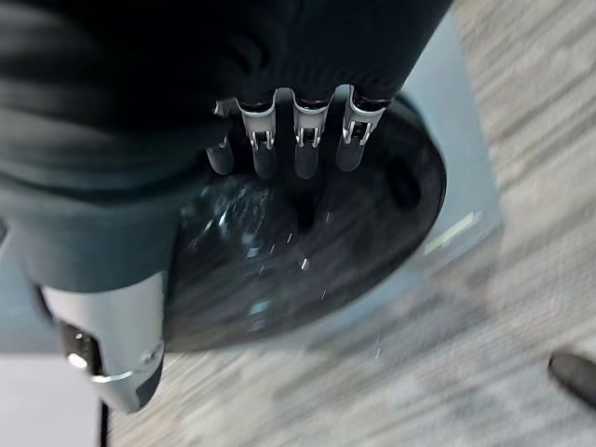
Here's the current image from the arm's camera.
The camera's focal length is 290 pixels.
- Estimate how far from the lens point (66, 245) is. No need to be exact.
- 6 cm
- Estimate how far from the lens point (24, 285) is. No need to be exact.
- 28 cm
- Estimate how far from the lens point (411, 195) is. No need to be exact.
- 28 cm
